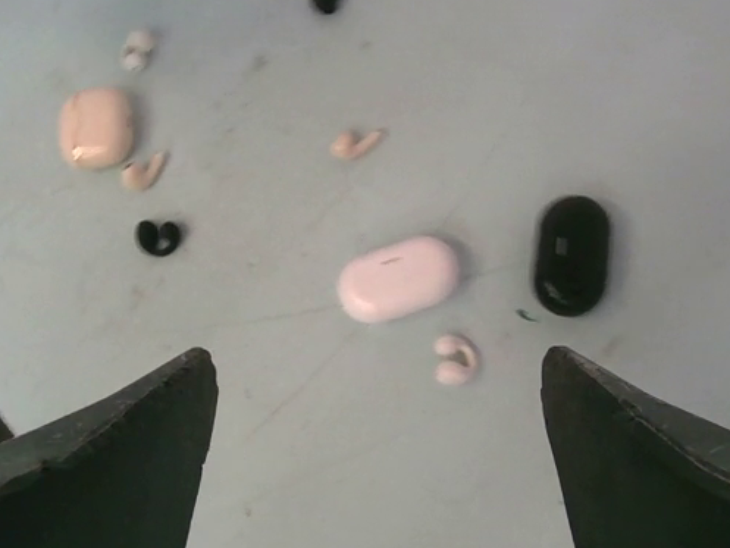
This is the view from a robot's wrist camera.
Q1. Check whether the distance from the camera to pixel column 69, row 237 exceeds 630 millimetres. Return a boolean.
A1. false

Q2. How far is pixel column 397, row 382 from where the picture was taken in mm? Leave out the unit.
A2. 344

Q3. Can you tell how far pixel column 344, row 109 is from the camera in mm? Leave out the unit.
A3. 400

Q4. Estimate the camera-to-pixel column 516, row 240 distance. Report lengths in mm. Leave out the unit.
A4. 357

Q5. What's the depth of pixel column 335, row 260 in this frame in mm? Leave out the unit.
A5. 371

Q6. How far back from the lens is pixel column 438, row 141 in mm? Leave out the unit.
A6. 383

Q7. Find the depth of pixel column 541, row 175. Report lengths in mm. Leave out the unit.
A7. 367

